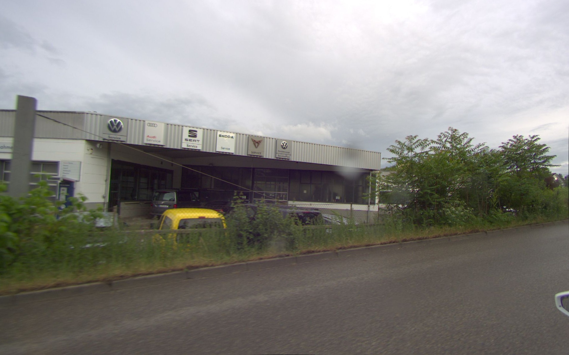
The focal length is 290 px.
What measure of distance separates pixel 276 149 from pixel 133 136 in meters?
8.58

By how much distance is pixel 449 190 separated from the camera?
10.6 metres

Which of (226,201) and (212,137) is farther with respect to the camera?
(212,137)

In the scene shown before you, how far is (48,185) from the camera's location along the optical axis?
5015mm

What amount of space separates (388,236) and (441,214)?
3.76 m

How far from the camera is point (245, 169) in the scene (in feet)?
80.9

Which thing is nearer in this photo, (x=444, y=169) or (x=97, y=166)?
(x=444, y=169)

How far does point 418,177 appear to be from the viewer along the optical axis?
947 cm

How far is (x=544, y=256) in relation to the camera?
20.0 feet

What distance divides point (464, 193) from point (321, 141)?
1153 centimetres

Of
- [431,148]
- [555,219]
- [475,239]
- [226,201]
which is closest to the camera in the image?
[226,201]

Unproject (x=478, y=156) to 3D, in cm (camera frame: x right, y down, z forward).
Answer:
(726, -85, 1104)

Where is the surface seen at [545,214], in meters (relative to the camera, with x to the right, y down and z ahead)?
(10.67, 1.39, 12.02)

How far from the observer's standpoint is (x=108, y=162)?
17276 mm

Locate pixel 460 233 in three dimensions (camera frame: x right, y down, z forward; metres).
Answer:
(5.02, 1.50, 8.45)

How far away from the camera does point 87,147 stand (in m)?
15.6

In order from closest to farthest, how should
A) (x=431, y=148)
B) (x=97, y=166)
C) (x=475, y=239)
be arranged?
(x=475, y=239)
(x=431, y=148)
(x=97, y=166)

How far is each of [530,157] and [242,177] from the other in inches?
732

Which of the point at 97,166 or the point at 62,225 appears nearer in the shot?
the point at 62,225

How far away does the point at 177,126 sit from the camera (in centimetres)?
1716

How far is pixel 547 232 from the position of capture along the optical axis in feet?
29.6

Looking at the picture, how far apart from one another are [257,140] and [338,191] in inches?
335

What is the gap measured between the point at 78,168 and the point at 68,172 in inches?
23.7
